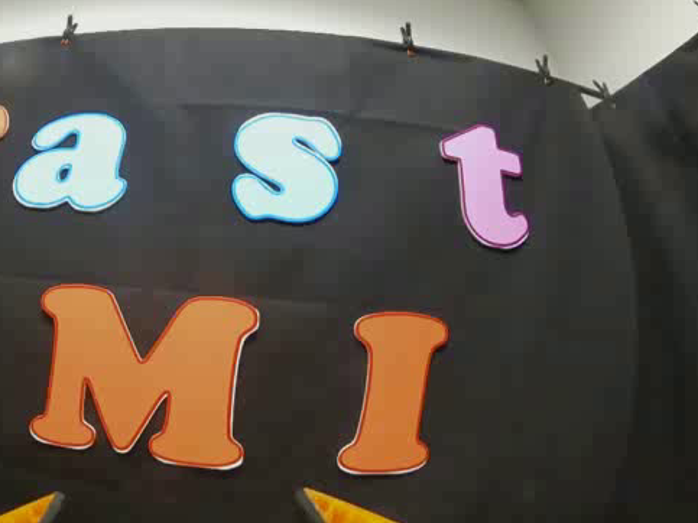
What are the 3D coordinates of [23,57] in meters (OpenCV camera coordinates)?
(-0.669, -0.557, 0.758)

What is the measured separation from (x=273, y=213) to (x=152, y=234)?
0.205 m

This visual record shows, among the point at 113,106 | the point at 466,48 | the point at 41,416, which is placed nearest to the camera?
the point at 41,416

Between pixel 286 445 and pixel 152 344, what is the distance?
27.7 centimetres

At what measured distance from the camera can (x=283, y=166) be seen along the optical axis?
78.5cm

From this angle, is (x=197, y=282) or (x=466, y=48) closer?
(x=197, y=282)

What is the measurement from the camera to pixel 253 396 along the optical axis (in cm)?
66.5

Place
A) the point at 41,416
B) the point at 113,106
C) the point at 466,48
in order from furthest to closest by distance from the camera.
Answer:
the point at 466,48, the point at 113,106, the point at 41,416

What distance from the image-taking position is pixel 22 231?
0.656 meters

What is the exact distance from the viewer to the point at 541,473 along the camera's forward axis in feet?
2.384

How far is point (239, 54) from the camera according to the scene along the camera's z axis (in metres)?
0.852

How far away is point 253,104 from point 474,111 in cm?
46.4

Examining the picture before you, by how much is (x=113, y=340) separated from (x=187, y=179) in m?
0.332

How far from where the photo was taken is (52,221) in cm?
67.3

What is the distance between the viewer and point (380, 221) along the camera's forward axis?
79.3 centimetres

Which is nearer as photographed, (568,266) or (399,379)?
(399,379)

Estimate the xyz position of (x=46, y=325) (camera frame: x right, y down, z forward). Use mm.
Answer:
(-480, 117, 622)

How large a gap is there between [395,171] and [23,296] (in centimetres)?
70.0

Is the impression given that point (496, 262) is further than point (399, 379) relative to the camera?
Yes

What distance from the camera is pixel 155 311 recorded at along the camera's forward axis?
0.668 m

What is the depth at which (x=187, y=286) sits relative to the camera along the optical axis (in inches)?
27.16

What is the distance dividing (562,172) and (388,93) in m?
0.420

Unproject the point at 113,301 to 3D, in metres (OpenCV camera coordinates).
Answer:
(-0.367, 0.070, 0.655)
